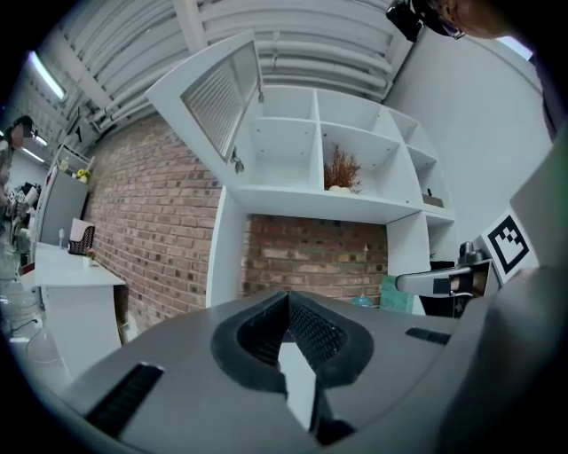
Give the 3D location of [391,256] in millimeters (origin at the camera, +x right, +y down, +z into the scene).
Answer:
(493, 149, 524)

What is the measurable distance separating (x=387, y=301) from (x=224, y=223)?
710 mm

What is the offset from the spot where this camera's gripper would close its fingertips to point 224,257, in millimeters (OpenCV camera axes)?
(-195, 48, 276)

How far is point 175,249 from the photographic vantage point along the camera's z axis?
0.618 meters

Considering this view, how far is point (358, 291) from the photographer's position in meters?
0.599

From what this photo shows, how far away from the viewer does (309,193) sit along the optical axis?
37.6 cm

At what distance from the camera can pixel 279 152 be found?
0.622 meters

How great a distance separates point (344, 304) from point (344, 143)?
25.52 inches

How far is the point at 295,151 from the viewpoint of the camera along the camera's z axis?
1.994ft

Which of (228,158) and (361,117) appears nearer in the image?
(228,158)

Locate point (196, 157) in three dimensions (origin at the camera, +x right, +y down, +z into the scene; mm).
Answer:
(-601, -455, 751)

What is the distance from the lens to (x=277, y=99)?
0.586 m

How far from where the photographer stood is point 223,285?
1.229ft

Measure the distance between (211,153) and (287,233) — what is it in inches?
18.58

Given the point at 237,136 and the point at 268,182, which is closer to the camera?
the point at 237,136

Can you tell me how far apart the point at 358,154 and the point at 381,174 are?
0.576 feet

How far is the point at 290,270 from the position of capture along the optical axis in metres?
0.612

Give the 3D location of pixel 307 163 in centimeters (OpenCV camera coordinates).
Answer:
(11.3, -32.3, 66.6)

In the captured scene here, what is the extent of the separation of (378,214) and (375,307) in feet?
1.678

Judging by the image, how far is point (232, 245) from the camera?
0.441 metres

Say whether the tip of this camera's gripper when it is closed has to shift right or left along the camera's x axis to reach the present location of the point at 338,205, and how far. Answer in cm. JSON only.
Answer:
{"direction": "right", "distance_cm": 17.0}

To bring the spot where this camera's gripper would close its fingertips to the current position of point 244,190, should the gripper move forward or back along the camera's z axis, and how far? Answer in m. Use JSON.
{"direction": "forward", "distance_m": 0.271}

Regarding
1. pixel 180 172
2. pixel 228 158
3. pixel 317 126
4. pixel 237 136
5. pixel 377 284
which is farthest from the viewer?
pixel 180 172

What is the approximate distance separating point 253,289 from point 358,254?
55.1cm

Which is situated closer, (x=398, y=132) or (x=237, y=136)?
(x=237, y=136)

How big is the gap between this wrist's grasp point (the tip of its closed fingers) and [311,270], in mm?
545

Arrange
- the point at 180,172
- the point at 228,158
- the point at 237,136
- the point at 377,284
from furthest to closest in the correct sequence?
the point at 180,172
the point at 377,284
the point at 237,136
the point at 228,158
